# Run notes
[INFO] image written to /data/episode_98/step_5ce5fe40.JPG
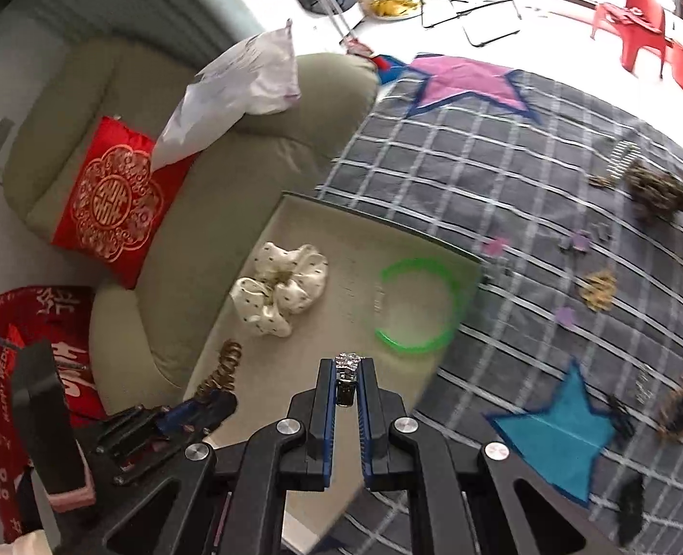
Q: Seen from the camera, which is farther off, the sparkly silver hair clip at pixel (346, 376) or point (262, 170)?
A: point (262, 170)
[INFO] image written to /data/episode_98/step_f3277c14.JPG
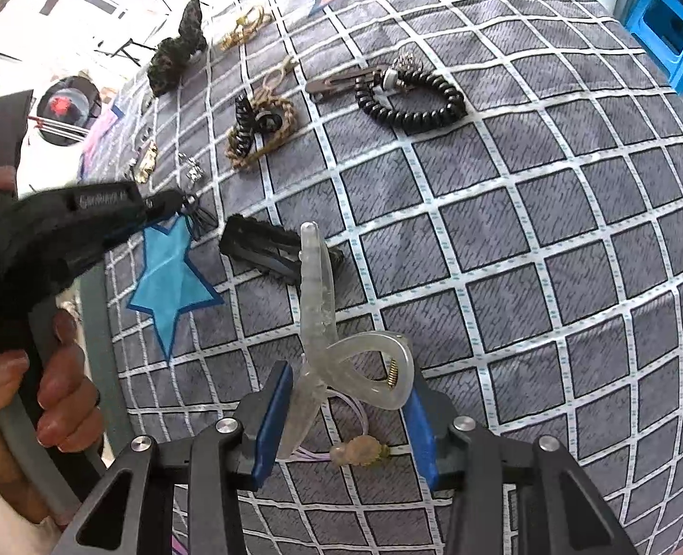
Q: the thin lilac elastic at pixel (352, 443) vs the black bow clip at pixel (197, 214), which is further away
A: black bow clip
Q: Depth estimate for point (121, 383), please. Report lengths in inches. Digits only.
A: 9.5
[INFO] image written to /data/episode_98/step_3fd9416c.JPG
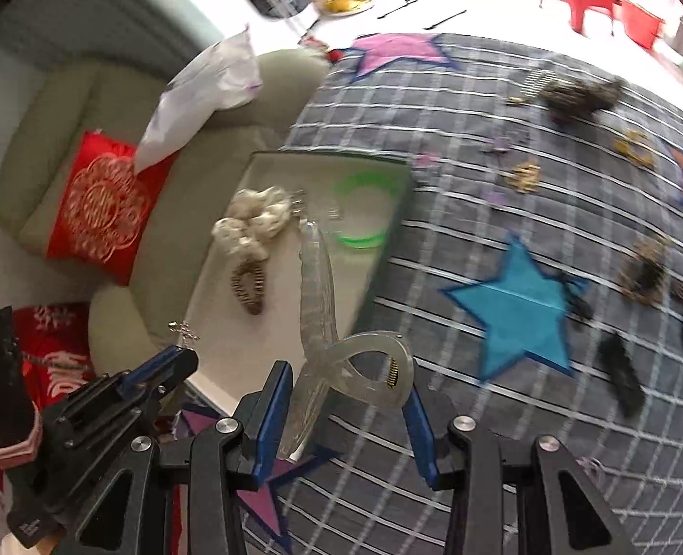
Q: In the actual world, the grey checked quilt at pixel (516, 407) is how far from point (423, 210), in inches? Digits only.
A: 7.8
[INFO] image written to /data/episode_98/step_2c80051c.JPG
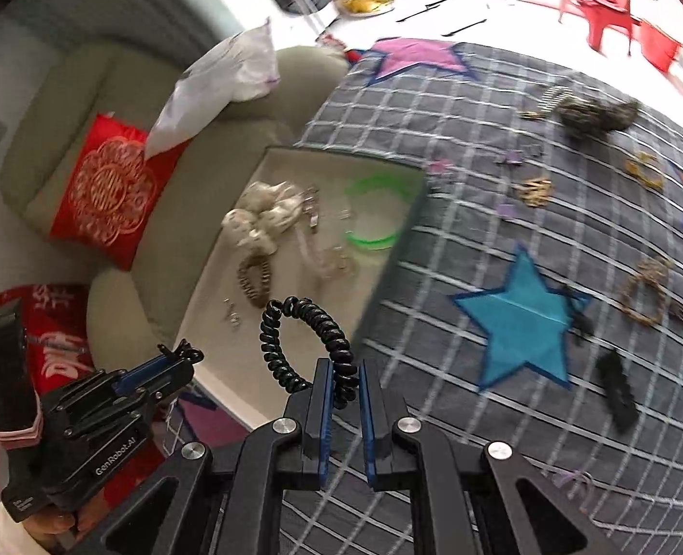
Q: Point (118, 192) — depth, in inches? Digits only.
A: 25.0
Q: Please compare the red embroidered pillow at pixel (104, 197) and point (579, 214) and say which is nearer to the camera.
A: point (579, 214)
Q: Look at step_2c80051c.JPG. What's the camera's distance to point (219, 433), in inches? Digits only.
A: 11.8
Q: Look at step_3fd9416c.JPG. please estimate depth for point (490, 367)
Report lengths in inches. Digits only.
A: 8.5
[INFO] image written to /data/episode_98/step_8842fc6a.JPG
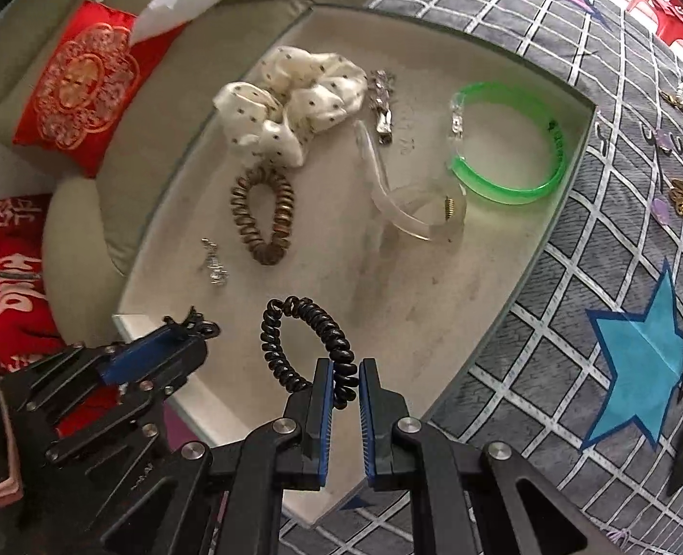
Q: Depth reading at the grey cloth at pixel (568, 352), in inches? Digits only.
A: 5.0
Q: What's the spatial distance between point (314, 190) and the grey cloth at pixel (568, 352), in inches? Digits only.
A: 6.9
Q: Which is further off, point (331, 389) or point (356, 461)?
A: point (356, 461)
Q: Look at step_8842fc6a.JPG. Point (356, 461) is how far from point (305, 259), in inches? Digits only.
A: 4.9
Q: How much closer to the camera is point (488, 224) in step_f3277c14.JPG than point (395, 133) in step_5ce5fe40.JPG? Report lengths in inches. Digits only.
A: 7.1
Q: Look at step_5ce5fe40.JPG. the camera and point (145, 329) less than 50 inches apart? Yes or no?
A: yes
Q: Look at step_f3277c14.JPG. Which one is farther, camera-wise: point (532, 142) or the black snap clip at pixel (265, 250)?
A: black snap clip at pixel (265, 250)
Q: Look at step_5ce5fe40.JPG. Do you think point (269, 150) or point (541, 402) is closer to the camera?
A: point (541, 402)
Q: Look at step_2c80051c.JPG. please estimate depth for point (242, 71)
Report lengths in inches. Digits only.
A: 19.1
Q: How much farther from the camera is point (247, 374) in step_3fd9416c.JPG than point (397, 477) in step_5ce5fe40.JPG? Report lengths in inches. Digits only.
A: 9.6
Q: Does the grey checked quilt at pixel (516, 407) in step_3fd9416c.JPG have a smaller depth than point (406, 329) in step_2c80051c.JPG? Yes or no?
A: yes
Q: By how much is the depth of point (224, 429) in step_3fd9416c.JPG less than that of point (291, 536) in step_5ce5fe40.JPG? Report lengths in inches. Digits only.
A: 4.8
